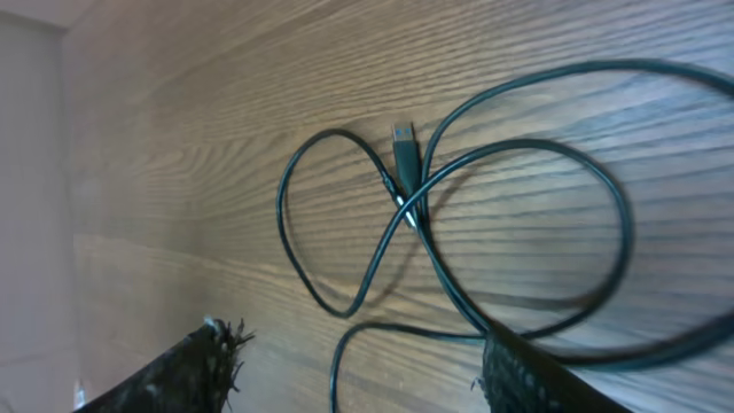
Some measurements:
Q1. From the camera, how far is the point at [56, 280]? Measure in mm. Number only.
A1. 744

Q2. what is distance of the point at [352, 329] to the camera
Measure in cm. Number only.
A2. 28.5

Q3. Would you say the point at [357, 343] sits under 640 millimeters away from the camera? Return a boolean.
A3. True

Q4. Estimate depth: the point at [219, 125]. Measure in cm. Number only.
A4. 38.4

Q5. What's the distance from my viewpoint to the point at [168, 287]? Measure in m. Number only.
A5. 0.479

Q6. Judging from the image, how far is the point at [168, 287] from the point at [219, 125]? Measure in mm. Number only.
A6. 235

